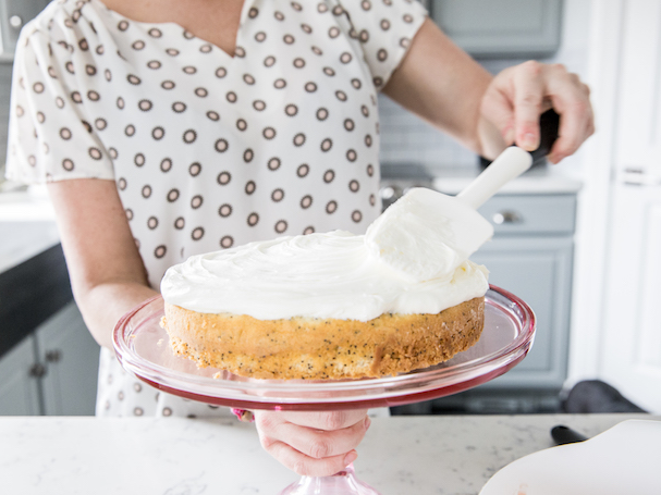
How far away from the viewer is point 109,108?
2.85 ft

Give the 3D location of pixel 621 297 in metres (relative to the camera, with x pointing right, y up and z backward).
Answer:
(1.14, -0.20, -2.31)

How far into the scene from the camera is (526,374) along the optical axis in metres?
2.48

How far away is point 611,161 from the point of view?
2262 millimetres

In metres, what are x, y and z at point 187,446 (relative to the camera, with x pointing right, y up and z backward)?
(-0.16, -0.23, -0.66)

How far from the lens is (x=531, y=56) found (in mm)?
2731

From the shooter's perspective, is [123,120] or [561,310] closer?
[123,120]

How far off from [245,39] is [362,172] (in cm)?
29

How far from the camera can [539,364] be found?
8.12 feet

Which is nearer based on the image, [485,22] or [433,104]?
[433,104]

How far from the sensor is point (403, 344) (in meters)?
0.44

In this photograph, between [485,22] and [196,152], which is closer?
[196,152]

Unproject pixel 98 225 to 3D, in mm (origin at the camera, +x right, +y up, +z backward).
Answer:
(-340, 32, -841)

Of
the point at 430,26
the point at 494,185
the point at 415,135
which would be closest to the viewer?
the point at 494,185

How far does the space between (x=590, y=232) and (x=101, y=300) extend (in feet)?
6.77

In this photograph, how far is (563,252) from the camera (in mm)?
2356

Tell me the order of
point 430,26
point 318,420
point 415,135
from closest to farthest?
point 318,420, point 430,26, point 415,135

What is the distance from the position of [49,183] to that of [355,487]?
0.60m

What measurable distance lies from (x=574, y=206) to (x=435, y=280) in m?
2.05

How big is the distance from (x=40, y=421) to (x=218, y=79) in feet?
1.83

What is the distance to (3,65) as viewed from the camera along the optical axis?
7.98 ft

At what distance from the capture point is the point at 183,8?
93cm

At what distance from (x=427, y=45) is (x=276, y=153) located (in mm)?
346
